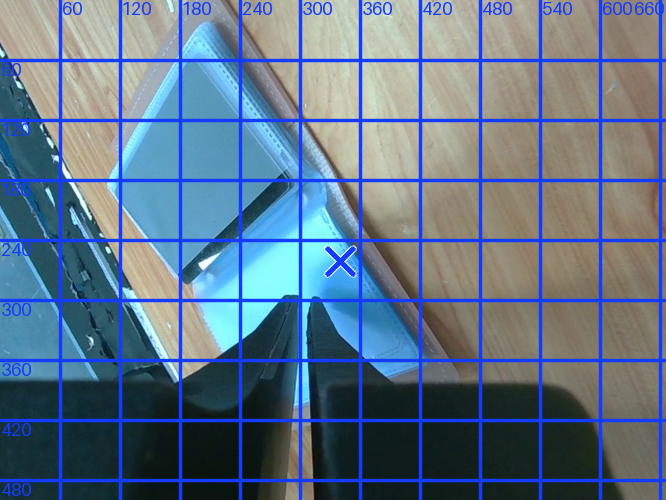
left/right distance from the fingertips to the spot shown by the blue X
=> 1.3 cm right
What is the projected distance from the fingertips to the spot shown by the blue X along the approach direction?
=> 1.1 cm
